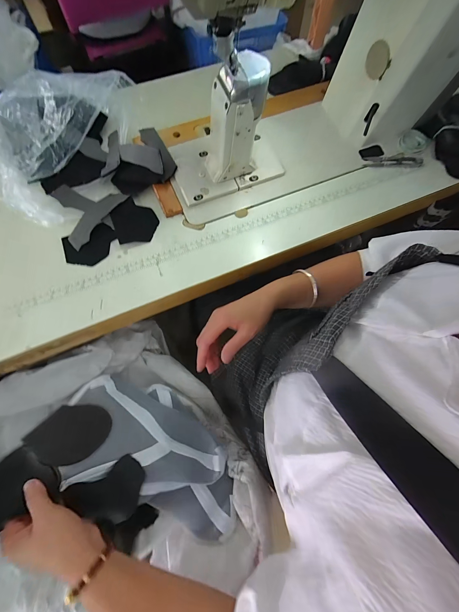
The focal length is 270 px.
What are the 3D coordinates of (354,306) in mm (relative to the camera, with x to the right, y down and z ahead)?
(143, 1, 305)

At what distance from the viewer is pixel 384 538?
15.8 centimetres

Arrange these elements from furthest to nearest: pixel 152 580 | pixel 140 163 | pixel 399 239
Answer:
pixel 140 163 → pixel 399 239 → pixel 152 580

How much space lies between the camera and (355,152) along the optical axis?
54.8cm

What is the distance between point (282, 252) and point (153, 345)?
12.93 inches

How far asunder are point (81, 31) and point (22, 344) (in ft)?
4.606

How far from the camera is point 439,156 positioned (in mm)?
551

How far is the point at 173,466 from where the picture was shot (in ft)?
1.388

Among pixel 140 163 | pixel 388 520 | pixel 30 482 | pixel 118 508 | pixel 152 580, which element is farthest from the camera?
pixel 140 163

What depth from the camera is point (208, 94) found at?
0.569 metres

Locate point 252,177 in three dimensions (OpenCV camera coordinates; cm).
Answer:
(4.3, -24.2, 50.4)

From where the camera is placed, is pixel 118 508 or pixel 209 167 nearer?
pixel 118 508

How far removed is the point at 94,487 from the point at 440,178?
79.5cm

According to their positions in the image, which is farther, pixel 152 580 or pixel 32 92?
pixel 32 92

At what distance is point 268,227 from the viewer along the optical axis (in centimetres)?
48.5

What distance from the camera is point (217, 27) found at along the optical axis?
299mm

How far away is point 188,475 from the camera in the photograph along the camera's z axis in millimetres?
419

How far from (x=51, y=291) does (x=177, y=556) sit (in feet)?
1.475

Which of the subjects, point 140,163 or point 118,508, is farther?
point 140,163

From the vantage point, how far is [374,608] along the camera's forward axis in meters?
0.141

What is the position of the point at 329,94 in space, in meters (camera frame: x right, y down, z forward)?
(0.197, -0.419, 0.529)

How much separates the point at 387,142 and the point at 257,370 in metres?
0.554

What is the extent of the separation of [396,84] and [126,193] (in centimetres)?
49.0
